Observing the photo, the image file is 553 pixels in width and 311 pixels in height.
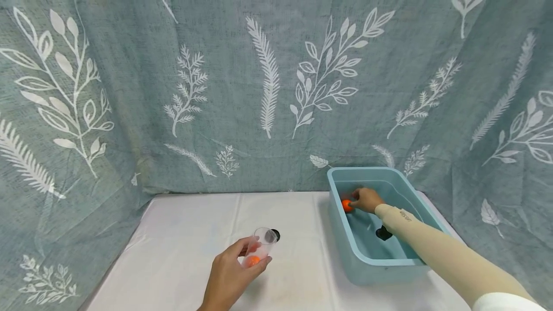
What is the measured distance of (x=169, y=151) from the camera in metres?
0.64

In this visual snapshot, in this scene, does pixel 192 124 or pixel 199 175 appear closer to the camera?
pixel 192 124

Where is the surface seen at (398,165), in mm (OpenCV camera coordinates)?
(394, 41, 748)

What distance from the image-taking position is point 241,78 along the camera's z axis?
510 millimetres

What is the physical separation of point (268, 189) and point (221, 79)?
442 mm

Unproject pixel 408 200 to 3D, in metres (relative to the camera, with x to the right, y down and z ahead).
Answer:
(0.343, 0.142, 0.600)

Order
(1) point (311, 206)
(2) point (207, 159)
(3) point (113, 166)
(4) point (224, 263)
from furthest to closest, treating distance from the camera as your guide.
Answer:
(1) point (311, 206) > (2) point (207, 159) > (3) point (113, 166) > (4) point (224, 263)

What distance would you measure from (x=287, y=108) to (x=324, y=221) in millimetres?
417

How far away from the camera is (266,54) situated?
0.48 metres

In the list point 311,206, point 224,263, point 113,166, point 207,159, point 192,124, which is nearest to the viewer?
point 224,263

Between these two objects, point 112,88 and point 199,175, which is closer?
point 112,88

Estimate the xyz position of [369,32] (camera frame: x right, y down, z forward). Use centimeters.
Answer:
(18.5, -30.1, 47.3)

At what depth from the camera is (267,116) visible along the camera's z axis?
57.7cm

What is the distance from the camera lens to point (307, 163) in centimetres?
71.6

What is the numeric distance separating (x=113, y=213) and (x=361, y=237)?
2.226 ft

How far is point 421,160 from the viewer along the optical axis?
73.6cm

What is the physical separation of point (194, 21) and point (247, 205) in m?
0.57

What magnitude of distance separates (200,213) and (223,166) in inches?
7.15

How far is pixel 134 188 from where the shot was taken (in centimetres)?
58.6

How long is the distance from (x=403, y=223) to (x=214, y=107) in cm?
54.3

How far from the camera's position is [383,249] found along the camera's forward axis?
621 mm

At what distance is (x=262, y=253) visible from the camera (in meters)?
0.47

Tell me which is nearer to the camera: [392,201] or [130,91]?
[130,91]
